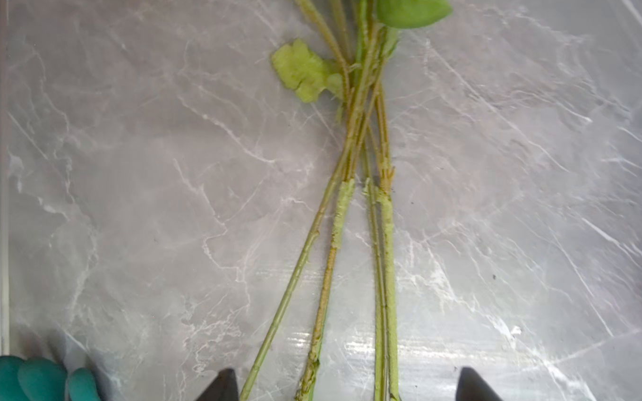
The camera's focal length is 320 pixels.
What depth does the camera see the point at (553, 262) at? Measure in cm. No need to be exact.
22 centimetres
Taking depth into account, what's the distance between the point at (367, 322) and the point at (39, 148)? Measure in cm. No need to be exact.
28 centimetres
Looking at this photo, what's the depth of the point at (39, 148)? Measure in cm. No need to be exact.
26 centimetres
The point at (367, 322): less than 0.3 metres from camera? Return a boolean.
true
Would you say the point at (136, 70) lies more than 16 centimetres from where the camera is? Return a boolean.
true
